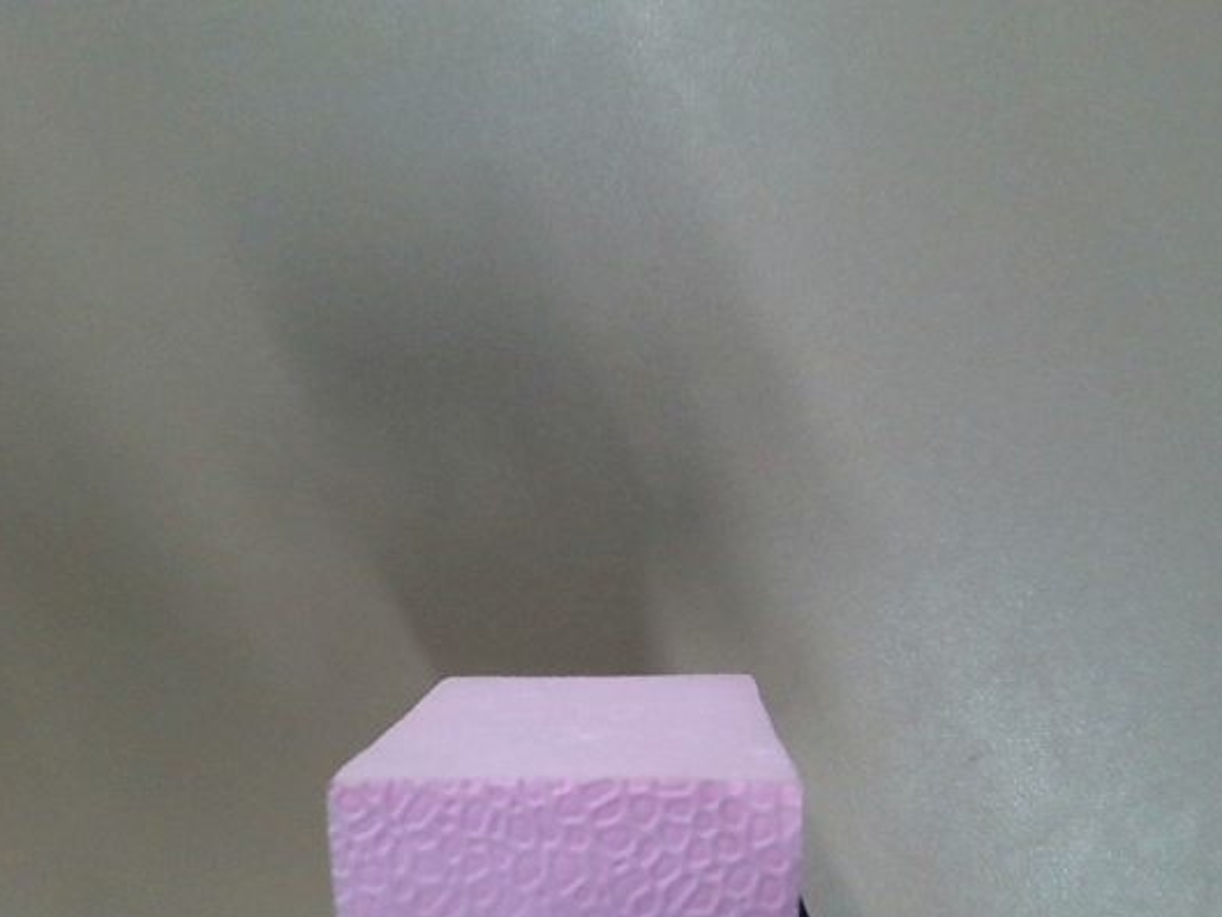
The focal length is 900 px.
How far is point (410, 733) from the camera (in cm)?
12.5
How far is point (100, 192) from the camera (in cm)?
27.2
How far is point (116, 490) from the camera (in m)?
0.276
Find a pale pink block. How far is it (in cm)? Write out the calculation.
Position in the image: (564, 853)
Edges: (336, 891), (798, 891)
Size in pixels = 798 - 336 = 462 px
True size: about 5.6 cm
Depth = focal length * true size / size in pixels = 900 * 5.6 / 462 = 10.9 cm
